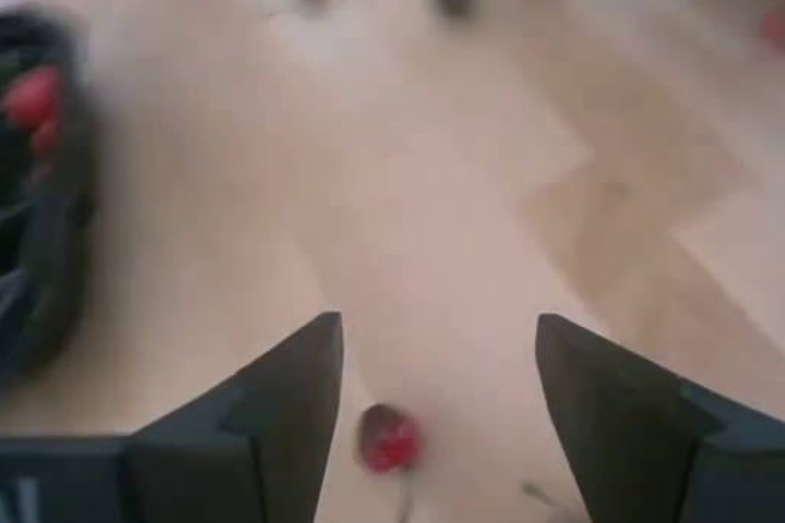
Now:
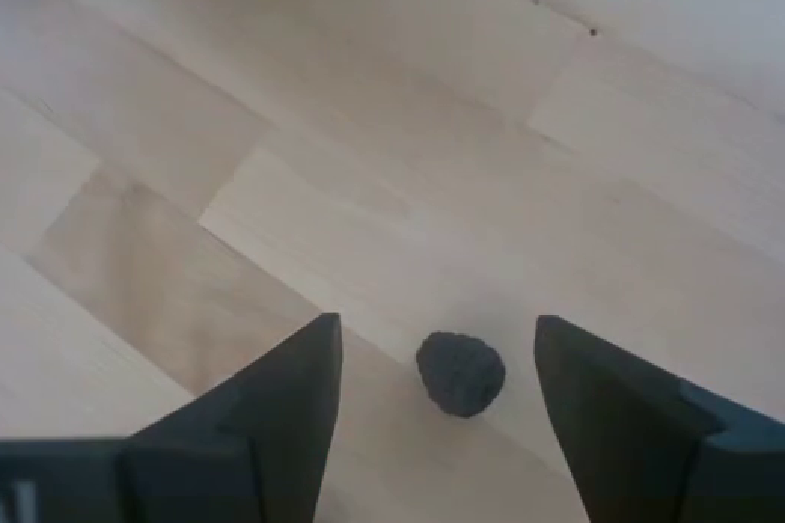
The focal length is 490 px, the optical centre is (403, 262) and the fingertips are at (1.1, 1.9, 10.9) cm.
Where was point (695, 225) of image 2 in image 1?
out of view
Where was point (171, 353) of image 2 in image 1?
[617, 318]
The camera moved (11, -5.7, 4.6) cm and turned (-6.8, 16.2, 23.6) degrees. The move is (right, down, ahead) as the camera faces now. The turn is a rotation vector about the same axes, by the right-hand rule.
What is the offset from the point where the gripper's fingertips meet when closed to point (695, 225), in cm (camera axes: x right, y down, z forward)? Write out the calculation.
In image 1: out of view, so can't triangulate
Depth by eye ≈ 16.2 cm
Right of the camera = (x − centre x) × depth ÷ focal length = (695 − 403) × 16.2 ÷ 490 = 9.7 cm
Down from the camera = (y − centre y) × depth ÷ focal length = (225 − 262) × 16.2 ÷ 490 = -1.2 cm
Offset = (right, down, depth) − fingertips = (9.7, -1.2, 16.2) − (1.1, 1.9, 10.9) = (8.6, -3.1, 5.3) cm
Would closing now pinch that exact spot? no
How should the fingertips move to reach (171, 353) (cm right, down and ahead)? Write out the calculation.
In image 1: (617, 318)
Lens distortion: small
Without the rotation = (617, 318) rotated by (6.8, -16.2, -23.6) degrees = (463, 202)
Parallax in x = 463 − 171 = 292 px
Pixels from centre = 463 − 403 = 60 px
Depth = (focal length × move right − pixels from centre × move ahead) ÷ parallax = (490 × 11 − 60 × 4.6) ÷ 292 = (5390 − 276) ÷ 292 = 5114 ÷ 292 = 17.5 cm
Right of the camera = (x − centre x) × depth ÷ focal length = (171 − 403) × 17.5 ÷ 490 = -8.3 cm
Down from the camera = (y − centre y) × depth ÷ focal length = (353 − 262) × 17.5 ÷ 490 = 3.2 cm
Offset = (right, down, depth) − fingertips = (-8.3, 3.2, 17.5) − (1.1, 1.9, 10.9) = (-9.4, 1.3, 6.6) cm
Would closing now pinch that exact spot? no
